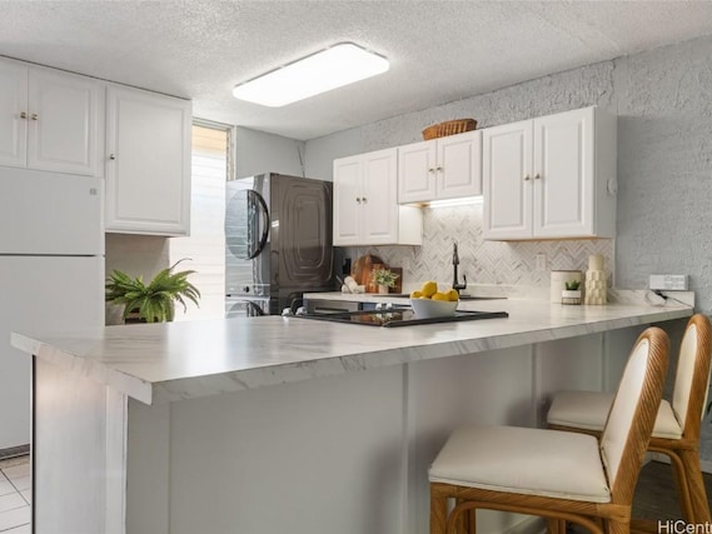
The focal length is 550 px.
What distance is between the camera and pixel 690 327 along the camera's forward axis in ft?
6.34

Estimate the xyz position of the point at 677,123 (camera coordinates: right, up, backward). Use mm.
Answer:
(1815, 812, -3077)

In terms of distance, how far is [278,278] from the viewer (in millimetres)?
4302

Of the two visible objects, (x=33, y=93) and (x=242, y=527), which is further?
(x=33, y=93)

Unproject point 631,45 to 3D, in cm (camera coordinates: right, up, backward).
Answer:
(158, 127, -313)

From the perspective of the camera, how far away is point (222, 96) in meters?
4.11

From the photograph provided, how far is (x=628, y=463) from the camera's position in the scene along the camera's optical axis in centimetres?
118

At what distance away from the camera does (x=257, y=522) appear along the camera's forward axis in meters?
1.28

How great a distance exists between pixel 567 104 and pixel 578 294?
51.0 inches

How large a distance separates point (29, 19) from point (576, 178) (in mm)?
3082

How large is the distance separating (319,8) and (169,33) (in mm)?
901

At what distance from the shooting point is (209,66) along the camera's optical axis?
11.5ft

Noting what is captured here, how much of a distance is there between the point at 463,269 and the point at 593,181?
1240 mm

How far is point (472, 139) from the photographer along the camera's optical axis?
3.63 meters

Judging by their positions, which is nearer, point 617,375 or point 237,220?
point 617,375

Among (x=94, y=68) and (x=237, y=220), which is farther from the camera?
(x=237, y=220)

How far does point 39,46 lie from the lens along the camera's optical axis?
10.6 feet

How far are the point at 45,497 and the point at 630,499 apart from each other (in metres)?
1.48

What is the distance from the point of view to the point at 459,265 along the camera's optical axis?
4.10 m

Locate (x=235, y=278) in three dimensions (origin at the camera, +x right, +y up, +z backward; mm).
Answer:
(-1000, -93, -4571)

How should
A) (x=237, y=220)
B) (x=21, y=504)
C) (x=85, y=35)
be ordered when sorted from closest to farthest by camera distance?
(x=21, y=504) → (x=85, y=35) → (x=237, y=220)

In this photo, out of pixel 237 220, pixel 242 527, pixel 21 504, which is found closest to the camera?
pixel 242 527

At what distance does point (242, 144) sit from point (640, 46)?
3.21 m
